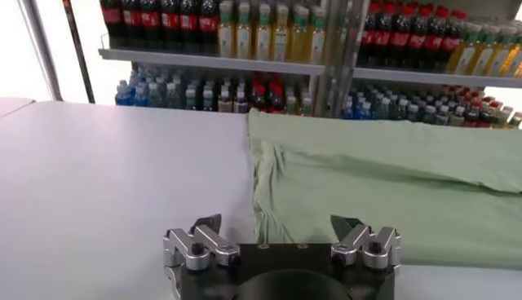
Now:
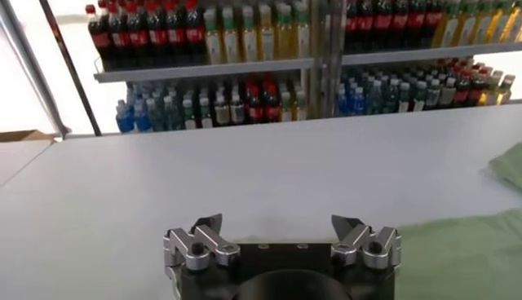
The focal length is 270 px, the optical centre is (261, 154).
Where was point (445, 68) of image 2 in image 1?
[456, 97]
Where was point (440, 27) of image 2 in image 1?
[456, 53]
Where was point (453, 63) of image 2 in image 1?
[464, 92]
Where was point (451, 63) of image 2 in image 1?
[462, 92]
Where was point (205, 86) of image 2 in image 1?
[211, 79]
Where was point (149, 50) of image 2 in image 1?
[159, 33]
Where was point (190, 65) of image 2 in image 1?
[198, 54]
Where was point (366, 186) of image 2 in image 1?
[369, 194]
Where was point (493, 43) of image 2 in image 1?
[507, 78]
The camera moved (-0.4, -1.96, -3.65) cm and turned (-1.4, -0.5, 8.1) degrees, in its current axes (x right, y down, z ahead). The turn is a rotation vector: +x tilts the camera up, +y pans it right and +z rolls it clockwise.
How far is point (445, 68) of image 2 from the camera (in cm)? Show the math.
In image 1: (456, 97)
Lens distortion: small
With the camera's turn undone = (456, 97) rotated by (1.4, 0.5, -8.1) degrees = (450, 62)
Disparity in y = 62 - 68 = -6 px, too small to triangulate
Depth by eye ≈ 132.0 cm
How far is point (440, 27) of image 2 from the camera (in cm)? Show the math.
In image 1: (456, 53)
Lens distortion: small
With the camera's turn undone = (456, 53) rotated by (1.4, 0.5, -8.1) degrees = (445, 18)
Disparity in y = 18 - 27 = -9 px, too small to triangulate
Depth by eye ≈ 111.8 cm
